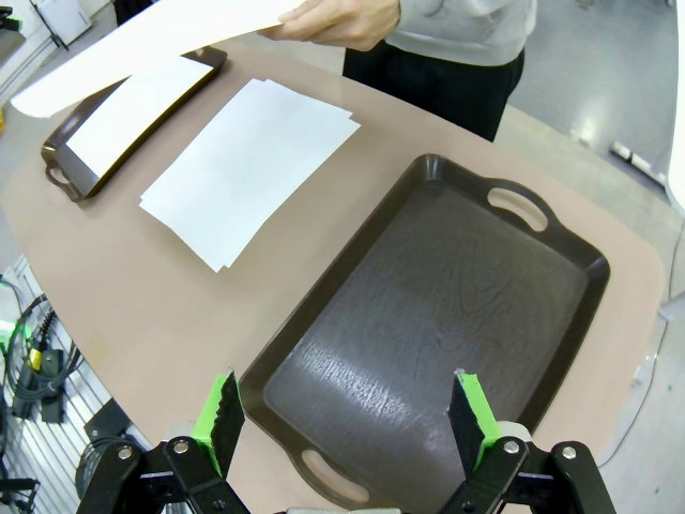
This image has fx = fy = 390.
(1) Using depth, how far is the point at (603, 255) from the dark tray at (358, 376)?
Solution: 328 mm
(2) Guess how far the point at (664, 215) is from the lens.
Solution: 1392 mm
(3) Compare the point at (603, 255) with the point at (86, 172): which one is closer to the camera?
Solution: the point at (603, 255)
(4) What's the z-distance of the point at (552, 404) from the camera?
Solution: 375 mm
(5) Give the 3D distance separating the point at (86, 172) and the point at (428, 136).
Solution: 605 mm
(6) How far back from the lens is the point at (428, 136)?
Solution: 524 mm
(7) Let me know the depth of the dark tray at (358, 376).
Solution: 409 mm
